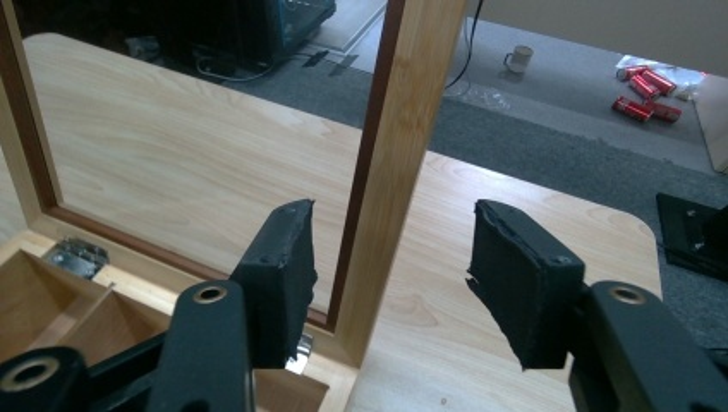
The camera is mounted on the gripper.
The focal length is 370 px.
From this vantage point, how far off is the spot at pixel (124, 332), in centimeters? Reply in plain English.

The z-distance from the camera to the spot at pixel (124, 332) is 23 centimeters.

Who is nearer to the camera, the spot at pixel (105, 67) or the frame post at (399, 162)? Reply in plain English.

Of the spot at pixel (105, 67) and the frame post at (399, 162), nearest the camera position is the frame post at (399, 162).

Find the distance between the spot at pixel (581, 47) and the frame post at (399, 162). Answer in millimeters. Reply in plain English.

From the spot at pixel (581, 47) to the frame post at (399, 162) it is 2322 millimeters.

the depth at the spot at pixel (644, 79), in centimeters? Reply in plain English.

The camera sees the spot at pixel (644, 79) at a depth of 176 centimeters.

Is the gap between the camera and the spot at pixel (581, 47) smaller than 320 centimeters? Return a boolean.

true

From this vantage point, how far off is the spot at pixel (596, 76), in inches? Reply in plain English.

In camera coordinates, the spot at pixel (596, 76) has a depth of 71 inches.

